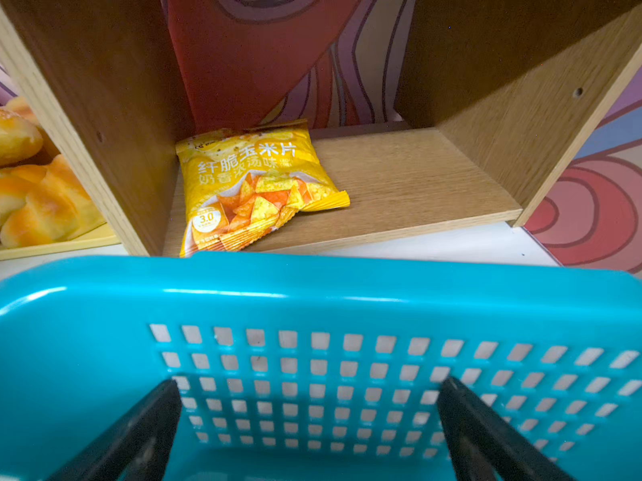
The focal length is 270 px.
The distance from the camera to pixel (546, 21) is 20.4 centimetres.
The camera is separated from pixel (372, 51) by 36.0 centimetres.
The segment joining pixel (183, 164) and pixel (546, 21) has a length of 30.5 centimetres.
Between pixel (467, 278) and pixel (183, 164), the lens is nearest to pixel (467, 278).
The camera sees pixel (547, 396) at a depth of 9.8 centimetres.
Pixel (512, 25) appears at a camera distance of 22.8 centimetres.
